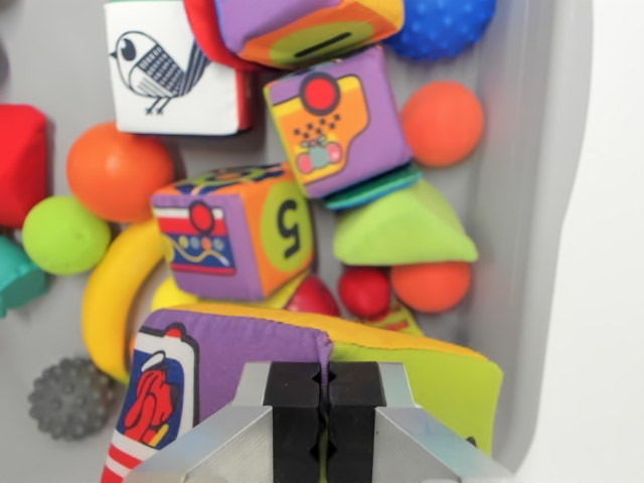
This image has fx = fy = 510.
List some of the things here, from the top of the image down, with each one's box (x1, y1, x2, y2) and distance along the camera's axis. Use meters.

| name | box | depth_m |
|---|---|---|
| blue textured ball | [385, 0, 496, 60] | 0.321 |
| white bird fabric cube | [106, 0, 251, 136] | 0.320 |
| purple fabric cube | [265, 46, 412, 198] | 0.322 |
| orange ball | [401, 82, 484, 167] | 0.350 |
| red toy block | [0, 105, 47, 228] | 0.392 |
| orange ball | [66, 123, 174, 222] | 0.352 |
| purple fabric cube | [152, 163, 314, 301] | 0.328 |
| green plastic triangular block | [334, 180, 478, 266] | 0.346 |
| lime green ball | [22, 196, 111, 276] | 0.380 |
| yellow toy banana | [82, 219, 164, 382] | 0.416 |
| orange ball | [391, 262, 471, 313] | 0.388 |
| red ball | [338, 267, 391, 320] | 0.407 |
| red ball | [285, 276, 340, 316] | 0.396 |
| gray spiky ball | [28, 357, 115, 441] | 0.411 |

